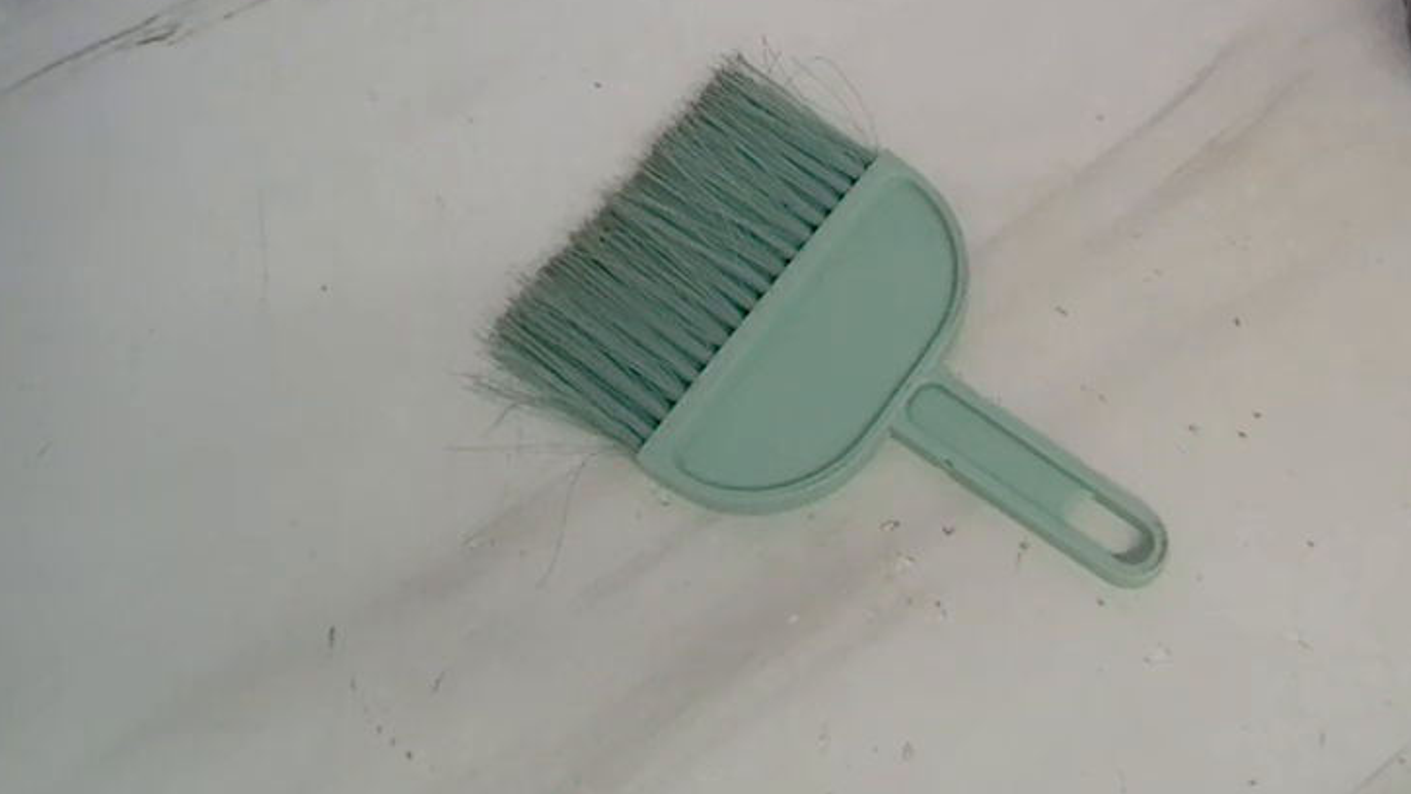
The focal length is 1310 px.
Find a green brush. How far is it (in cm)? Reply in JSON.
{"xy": [734, 327], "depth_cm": 38.8}
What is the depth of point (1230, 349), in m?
0.38
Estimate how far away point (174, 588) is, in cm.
37.1
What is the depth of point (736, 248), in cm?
40.0
